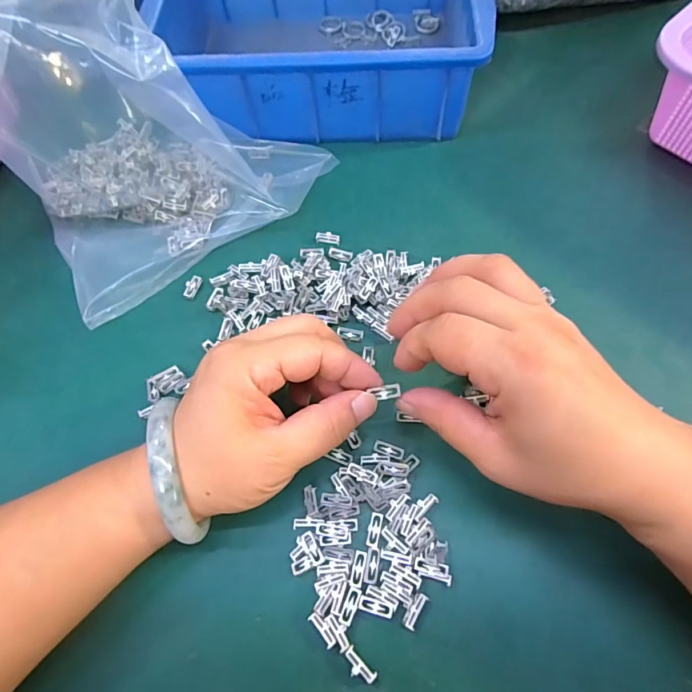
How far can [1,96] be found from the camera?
297mm

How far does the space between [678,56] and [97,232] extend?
40.2cm

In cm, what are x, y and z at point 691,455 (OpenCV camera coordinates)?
(13.0, 4.2, 16.8)

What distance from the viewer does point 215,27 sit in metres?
0.42

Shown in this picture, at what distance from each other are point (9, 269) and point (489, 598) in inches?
14.56

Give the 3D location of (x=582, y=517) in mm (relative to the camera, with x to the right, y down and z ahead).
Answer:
(119, 86, 223)

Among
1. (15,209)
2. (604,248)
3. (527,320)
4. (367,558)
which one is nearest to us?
(527,320)

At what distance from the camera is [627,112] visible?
0.35m

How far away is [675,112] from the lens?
300mm

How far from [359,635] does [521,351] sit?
0.515 feet

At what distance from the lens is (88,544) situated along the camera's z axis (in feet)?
0.60

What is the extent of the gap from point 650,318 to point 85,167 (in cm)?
40.2

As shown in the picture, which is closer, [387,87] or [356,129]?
[387,87]

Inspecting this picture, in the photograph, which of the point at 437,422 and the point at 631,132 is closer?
the point at 437,422

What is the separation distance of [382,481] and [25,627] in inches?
6.47

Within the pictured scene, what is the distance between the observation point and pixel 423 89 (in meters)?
0.31

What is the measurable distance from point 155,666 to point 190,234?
10.07 inches

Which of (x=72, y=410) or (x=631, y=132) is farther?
(x=631, y=132)

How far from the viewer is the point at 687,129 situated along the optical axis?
30.5 cm

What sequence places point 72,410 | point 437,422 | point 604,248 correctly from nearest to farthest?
point 437,422 < point 72,410 < point 604,248

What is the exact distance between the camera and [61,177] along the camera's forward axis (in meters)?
0.33

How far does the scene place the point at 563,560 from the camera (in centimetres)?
21.9

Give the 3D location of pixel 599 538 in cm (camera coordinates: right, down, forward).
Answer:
(12.5, 9.5, 21.9)
